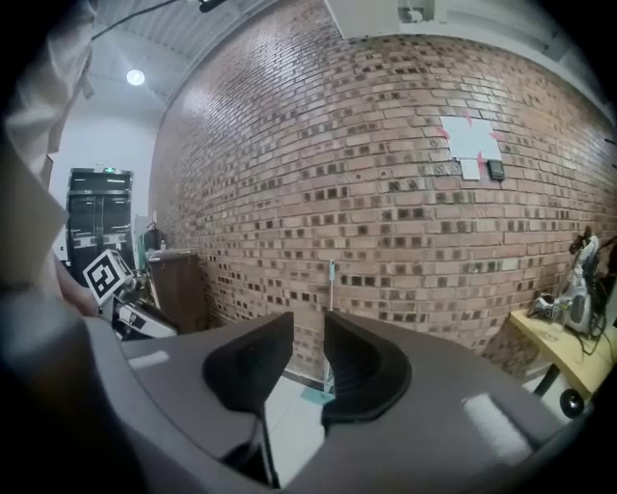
measured depth of the spot at (318,203) (inches): 28.0
deeper object, the spot at (390,288) vs the spot at (302,255): spot at (302,255)
farther one between the spot at (194,231) and the spot at (206,154): spot at (194,231)
distance between the spot at (318,203) and the spot at (194,231) (inches): 56.3
dist the spot at (261,150) to the spot at (365,177) (inches): 26.8
the spot at (365,177) distance from lens (inches): 23.6
line length the spot at (302,255) to the spot at (206,154) (inches): 55.0
the spot at (261,150) depth value (inches): 32.9
